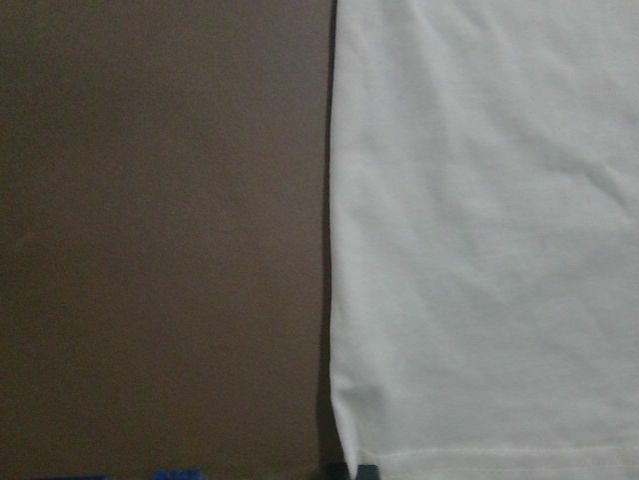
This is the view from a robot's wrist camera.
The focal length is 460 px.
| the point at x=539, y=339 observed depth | 16.5 centimetres |
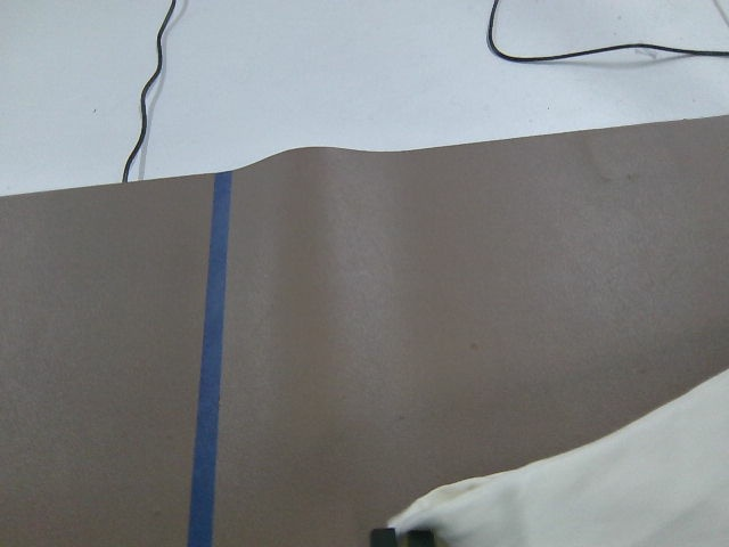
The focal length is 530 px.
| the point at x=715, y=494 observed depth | 19.9 centimetres |
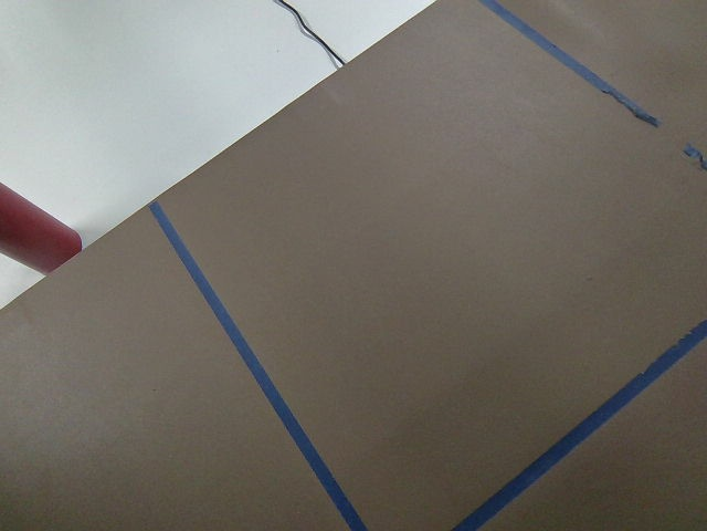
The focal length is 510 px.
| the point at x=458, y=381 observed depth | 40.0 centimetres |
